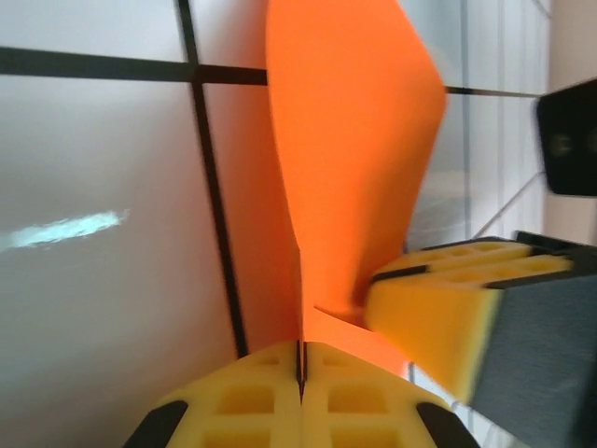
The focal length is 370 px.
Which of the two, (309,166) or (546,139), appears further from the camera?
(546,139)

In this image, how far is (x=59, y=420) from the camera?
63mm

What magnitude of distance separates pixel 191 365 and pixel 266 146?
0.06 metres

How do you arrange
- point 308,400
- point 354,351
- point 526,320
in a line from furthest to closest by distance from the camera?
1. point 354,351
2. point 526,320
3. point 308,400

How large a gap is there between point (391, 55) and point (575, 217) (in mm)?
565

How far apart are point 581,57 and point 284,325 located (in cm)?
61.6

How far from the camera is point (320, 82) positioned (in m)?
0.11

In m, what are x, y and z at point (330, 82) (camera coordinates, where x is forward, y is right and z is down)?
(0.113, 0.010, -0.044)

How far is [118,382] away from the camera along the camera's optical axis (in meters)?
0.07

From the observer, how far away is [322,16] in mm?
108

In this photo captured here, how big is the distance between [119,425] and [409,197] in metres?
0.12

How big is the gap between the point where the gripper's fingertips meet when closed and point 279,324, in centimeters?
1.5

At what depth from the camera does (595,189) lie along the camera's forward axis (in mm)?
135

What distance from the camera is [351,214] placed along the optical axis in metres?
0.12

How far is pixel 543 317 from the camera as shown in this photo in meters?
0.10

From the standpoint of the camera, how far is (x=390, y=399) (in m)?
0.07

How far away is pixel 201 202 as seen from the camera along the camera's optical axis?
0.271ft

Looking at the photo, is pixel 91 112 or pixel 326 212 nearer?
pixel 91 112

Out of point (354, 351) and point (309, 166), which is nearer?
point (309, 166)

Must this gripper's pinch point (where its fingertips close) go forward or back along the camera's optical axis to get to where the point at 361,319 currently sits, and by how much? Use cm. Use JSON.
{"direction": "forward", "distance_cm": 4.0}

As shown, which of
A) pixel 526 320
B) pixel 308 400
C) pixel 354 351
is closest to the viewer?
pixel 308 400

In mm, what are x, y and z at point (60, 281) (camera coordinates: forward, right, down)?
(62, -40, 9)

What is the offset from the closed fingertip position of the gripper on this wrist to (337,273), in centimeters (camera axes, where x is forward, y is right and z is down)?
(2.9, 1.2, -1.8)

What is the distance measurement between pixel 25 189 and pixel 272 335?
0.226 ft

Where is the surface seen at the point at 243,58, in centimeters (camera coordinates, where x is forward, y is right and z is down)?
(8.9, -1.3, -4.1)

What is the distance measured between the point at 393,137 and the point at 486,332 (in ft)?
0.24

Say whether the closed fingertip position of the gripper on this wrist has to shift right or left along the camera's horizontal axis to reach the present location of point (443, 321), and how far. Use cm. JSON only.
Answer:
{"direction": "right", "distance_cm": 4.1}
